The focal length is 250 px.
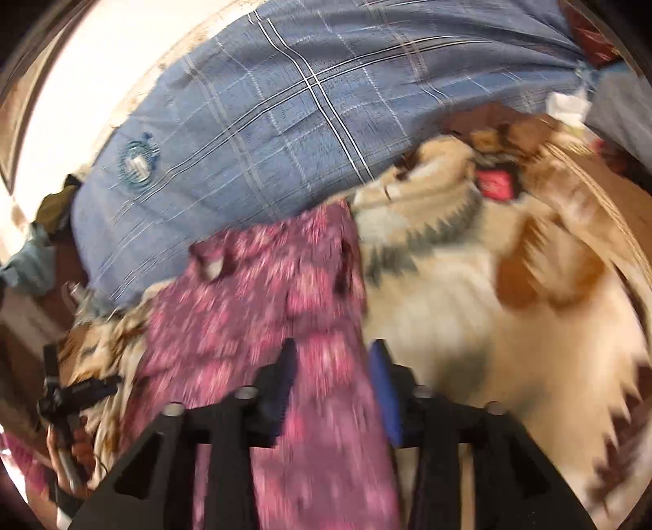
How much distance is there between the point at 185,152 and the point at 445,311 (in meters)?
0.470

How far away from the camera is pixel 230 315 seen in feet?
0.998

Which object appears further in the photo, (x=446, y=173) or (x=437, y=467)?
(x=446, y=173)

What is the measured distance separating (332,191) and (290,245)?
106 millimetres

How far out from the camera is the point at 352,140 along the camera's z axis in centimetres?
33.3

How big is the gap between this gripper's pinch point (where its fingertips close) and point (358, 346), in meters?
0.074

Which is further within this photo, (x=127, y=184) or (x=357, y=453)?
(x=127, y=184)

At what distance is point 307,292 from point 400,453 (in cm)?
17.9

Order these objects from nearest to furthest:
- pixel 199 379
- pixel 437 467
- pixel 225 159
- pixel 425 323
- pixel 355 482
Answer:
1. pixel 437 467
2. pixel 355 482
3. pixel 425 323
4. pixel 199 379
5. pixel 225 159

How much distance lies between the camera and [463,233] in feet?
0.724

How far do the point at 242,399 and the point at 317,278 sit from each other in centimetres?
19.2

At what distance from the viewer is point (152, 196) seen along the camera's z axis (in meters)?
0.399

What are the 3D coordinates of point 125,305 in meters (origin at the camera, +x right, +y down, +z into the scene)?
(-0.591, 0.081, 0.534)

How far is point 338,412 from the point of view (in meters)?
0.170

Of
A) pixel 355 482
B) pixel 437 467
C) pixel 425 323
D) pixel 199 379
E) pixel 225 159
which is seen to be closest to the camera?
pixel 437 467

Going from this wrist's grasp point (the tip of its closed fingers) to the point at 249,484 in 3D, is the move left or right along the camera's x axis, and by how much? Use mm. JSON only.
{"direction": "left", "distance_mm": 21}

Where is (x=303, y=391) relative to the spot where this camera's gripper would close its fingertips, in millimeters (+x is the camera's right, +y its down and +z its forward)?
(-24, 60, 66)

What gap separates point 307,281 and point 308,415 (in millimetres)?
140

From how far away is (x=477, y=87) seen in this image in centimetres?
26.4

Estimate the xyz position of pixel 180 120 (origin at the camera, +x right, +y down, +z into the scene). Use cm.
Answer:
(-27.4, -28.5, 32.5)

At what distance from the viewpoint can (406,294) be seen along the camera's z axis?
0.694 feet

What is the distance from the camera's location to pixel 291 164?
34.8 cm

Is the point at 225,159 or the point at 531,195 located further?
the point at 225,159

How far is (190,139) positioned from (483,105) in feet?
1.585

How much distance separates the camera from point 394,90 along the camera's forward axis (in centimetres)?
29.9

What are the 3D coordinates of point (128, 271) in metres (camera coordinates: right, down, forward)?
(-0.529, -0.015, 0.493)

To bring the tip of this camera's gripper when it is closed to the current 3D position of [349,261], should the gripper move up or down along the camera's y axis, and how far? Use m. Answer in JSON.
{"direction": "up", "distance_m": 0.053}
